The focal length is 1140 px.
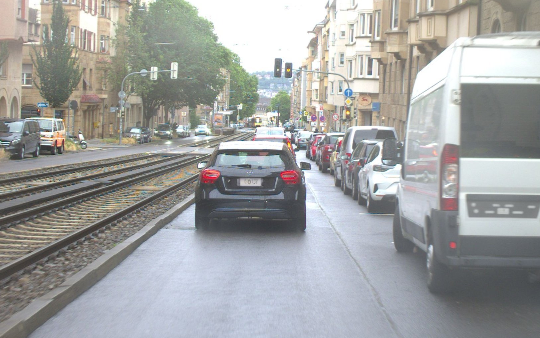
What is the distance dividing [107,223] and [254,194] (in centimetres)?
472

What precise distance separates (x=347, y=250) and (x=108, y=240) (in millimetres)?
3598

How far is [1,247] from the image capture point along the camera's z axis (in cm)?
1563

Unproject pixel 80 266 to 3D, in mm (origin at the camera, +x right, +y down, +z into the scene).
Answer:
(-2252, 1145, 13515)

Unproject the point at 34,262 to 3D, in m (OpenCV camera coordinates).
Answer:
(-2.90, 1.14, 14.00)

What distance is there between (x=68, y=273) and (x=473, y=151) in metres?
4.79

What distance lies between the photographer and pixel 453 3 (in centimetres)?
4431

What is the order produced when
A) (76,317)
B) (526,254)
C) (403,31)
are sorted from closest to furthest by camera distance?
(76,317), (526,254), (403,31)

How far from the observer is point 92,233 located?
1856 centimetres

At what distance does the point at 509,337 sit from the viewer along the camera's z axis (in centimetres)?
1013

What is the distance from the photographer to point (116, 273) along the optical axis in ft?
41.3

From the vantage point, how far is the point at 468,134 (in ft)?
34.0

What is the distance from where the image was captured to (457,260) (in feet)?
33.6

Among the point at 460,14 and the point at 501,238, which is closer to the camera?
the point at 501,238

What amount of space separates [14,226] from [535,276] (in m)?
9.87

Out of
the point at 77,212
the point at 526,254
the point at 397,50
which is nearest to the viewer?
the point at 526,254

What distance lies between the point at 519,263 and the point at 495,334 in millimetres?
1047

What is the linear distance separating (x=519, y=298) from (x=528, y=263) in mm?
859

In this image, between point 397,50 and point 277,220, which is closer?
point 277,220

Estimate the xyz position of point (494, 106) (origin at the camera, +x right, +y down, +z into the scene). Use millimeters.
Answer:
(2033, -566, 10349)

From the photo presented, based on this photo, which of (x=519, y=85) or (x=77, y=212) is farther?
(x=77, y=212)

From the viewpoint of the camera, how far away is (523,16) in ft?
103

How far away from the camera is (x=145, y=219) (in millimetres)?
21424
